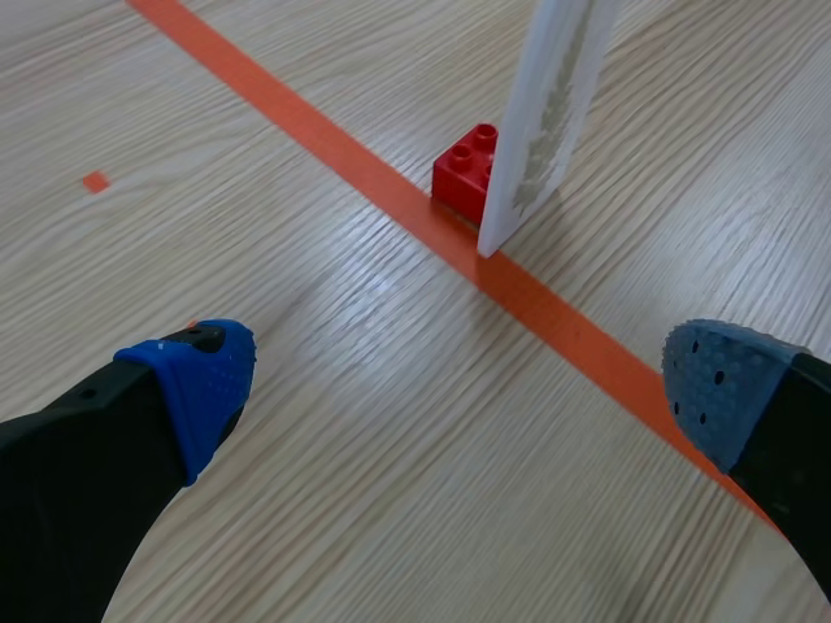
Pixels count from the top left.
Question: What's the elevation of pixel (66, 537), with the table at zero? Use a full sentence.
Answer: Pixel (66, 537) is 9.1 centimetres above the table.

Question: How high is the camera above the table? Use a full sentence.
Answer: The camera is 16.5 centimetres above the table.

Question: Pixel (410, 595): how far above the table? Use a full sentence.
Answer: Pixel (410, 595) is 0.0 centimetres above the table.

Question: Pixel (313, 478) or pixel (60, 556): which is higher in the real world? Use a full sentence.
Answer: The one that's higher is pixel (60, 556).

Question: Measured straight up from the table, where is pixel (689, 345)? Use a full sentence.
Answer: Pixel (689, 345) is 7.8 centimetres above the table.

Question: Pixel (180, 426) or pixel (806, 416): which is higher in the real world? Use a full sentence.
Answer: The one that's higher is pixel (806, 416).

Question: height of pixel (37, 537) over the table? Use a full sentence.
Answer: Pixel (37, 537) is 9.6 centimetres above the table.

